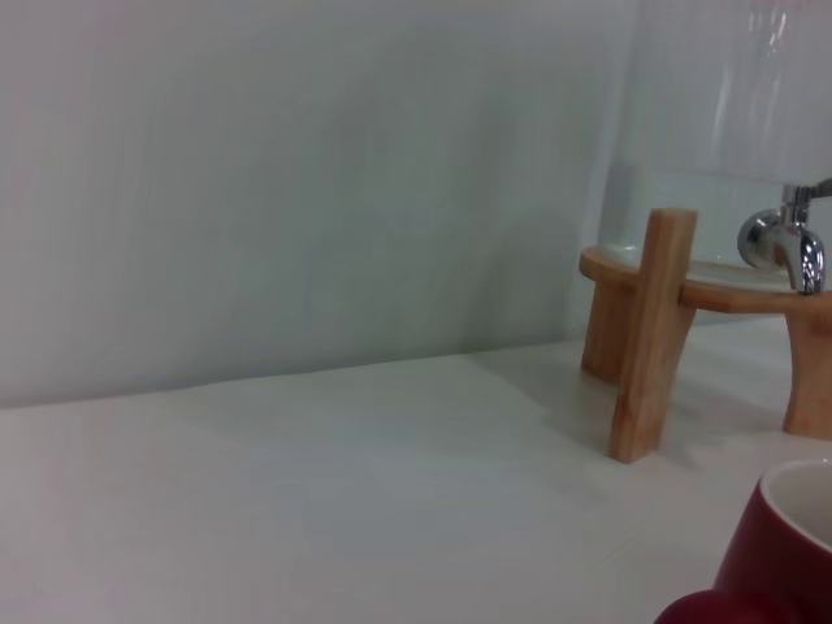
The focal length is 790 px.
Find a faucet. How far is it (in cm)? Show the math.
Pixel: (787, 241)
Endpoints: (740, 229), (817, 235)
Span in the image = √((817 − 740)² + (235 − 229)²) = 77 px
Real span ≈ 4.2 cm
Distance = focal length × real span ÷ span in the image = 790 × 4.2 ÷ 77 = 43.1 cm
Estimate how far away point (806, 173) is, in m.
0.420
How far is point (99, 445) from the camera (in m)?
0.389
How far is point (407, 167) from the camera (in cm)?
53.4
